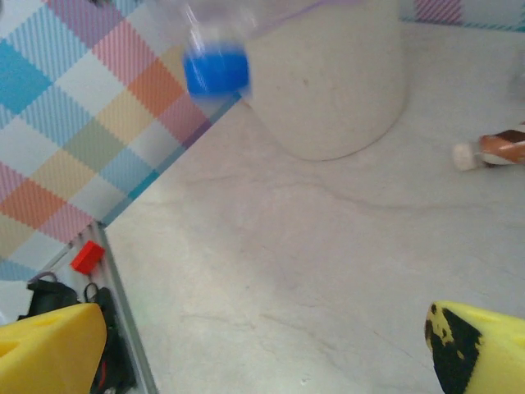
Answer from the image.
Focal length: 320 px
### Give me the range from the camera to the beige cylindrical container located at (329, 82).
It's 36.7 centimeters away.

